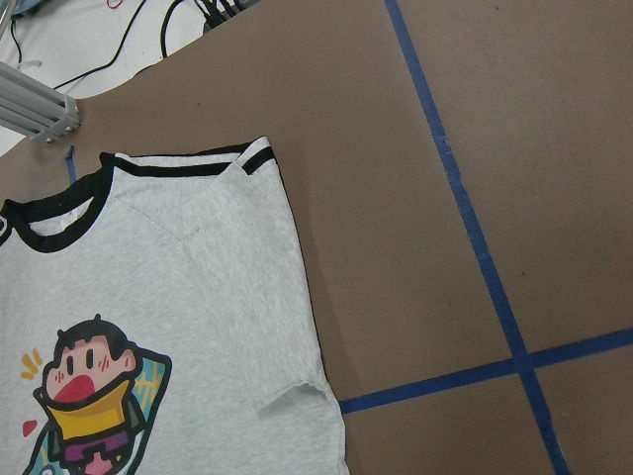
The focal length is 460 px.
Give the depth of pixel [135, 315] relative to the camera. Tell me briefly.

Around 0.456 m.

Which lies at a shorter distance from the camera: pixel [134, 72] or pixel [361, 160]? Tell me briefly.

Should be pixel [361, 160].

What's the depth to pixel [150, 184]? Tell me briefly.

Maybe 0.481 m.

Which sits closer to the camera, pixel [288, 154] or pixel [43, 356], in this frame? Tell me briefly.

Looks like pixel [288, 154].

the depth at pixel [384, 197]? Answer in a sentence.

Its depth is about 0.378 m.

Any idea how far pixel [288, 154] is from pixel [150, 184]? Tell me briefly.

Roughly 0.160 m in a straight line.

